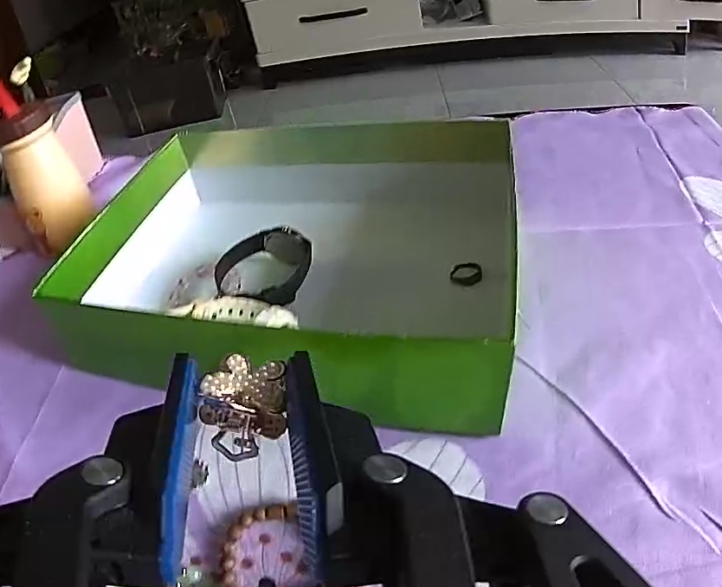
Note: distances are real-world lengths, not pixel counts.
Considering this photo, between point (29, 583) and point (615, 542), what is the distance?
0.790 ft

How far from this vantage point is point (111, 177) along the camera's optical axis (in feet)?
1.755

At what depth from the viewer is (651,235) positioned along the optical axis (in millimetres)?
356

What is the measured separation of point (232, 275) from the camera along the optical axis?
1.234ft

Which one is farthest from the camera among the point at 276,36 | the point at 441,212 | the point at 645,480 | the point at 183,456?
the point at 276,36

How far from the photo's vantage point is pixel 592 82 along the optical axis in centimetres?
153.6

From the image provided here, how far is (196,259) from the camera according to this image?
1.323 ft

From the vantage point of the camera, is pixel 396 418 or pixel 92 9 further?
pixel 92 9

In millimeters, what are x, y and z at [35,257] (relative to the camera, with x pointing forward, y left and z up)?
(438, 307, 29)

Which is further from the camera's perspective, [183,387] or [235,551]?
[235,551]

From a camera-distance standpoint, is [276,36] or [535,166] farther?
[276,36]

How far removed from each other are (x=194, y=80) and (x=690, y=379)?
5.584 ft

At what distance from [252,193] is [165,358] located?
0.203 metres

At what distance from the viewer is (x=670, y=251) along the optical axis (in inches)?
13.34

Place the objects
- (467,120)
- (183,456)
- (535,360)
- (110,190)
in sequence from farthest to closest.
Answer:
(110,190) → (467,120) → (535,360) → (183,456)

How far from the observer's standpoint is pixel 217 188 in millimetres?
447

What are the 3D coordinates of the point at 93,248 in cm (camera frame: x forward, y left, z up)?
(33.2, 18.2, 2.9)

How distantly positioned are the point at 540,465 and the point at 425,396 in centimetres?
7.2

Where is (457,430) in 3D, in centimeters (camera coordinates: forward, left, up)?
(26.5, -5.1, -7.0)

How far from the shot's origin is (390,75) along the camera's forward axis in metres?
1.758

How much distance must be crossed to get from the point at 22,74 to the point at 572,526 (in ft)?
1.723

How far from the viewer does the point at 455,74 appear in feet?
5.549

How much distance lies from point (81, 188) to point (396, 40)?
1527 millimetres
